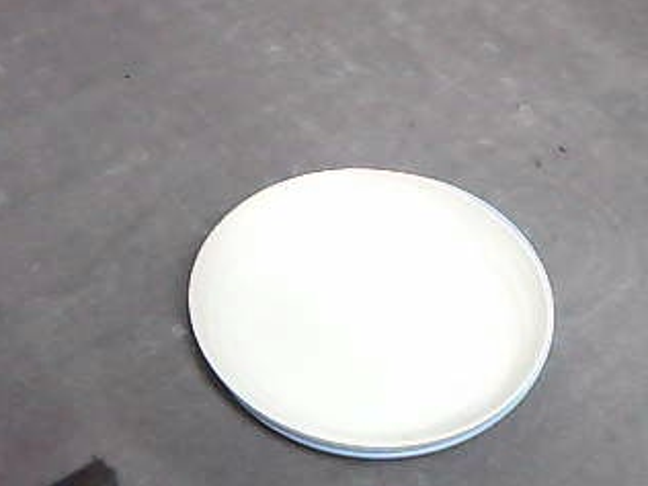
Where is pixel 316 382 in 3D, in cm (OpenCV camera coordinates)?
(-0.4, 7.8, 52.6)

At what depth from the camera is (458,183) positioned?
2.036 ft

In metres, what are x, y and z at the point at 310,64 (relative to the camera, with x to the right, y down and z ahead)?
(-0.009, -0.132, 0.700)

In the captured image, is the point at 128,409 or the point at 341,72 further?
the point at 341,72

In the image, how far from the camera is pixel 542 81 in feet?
2.256

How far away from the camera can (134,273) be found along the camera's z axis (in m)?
0.577

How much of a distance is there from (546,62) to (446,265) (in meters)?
0.228

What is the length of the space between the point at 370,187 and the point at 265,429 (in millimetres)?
176

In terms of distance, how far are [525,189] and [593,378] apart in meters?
0.150

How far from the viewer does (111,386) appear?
1.730 ft

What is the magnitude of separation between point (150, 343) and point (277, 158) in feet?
0.530

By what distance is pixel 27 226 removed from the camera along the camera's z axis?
1.972 ft

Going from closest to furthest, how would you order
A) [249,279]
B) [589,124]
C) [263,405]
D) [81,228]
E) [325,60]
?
[263,405], [249,279], [81,228], [589,124], [325,60]

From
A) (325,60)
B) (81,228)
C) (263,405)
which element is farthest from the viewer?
(325,60)

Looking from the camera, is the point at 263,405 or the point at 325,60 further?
the point at 325,60

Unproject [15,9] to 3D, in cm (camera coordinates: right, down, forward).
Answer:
(-22.4, -17.2, 73.7)

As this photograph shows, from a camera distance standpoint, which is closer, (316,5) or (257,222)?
(257,222)

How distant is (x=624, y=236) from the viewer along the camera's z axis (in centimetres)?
58.8

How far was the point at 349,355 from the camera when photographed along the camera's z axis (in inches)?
21.10

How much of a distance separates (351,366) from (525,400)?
0.101 metres

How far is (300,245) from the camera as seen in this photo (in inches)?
22.80

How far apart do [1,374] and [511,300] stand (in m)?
0.284

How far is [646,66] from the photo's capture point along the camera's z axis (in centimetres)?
69.9
